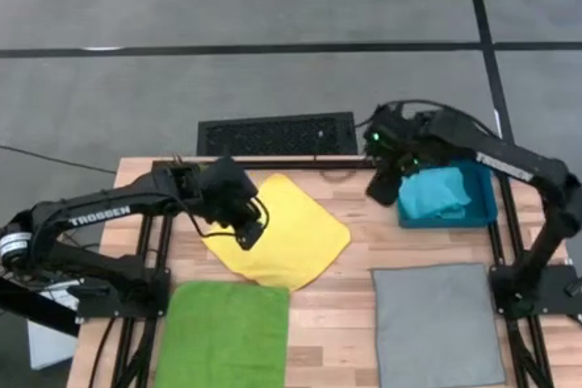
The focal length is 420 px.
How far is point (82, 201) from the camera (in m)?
0.673
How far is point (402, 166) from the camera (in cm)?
79.3
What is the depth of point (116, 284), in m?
0.885
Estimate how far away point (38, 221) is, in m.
0.645
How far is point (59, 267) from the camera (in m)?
0.760
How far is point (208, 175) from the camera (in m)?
0.732
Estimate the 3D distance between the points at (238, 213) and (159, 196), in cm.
18.3
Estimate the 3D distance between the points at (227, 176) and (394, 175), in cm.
32.6
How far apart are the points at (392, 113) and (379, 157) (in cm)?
11.4
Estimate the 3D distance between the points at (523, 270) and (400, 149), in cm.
38.5
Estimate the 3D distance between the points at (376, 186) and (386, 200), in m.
0.035
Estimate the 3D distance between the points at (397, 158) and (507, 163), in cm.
20.1
